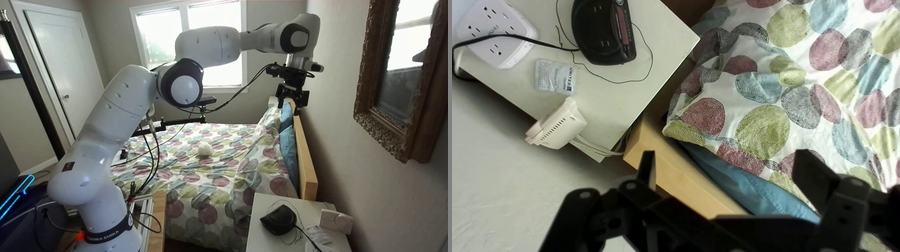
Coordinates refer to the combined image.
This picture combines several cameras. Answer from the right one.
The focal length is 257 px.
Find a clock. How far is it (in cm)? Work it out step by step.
Pixel: (602, 33)
Endpoints: (572, 32), (633, 32)
Apparent size = 633 - 572 = 61 px
Physical size: about 11.0 cm
Distance from the camera = focal length * physical size / apparent size = 257 * 11.0 / 61 = 46.3 cm
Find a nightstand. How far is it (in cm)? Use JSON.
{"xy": [609, 105], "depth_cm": 54.9}
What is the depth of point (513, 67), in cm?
51.3
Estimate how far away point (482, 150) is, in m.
0.42
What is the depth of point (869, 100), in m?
0.90
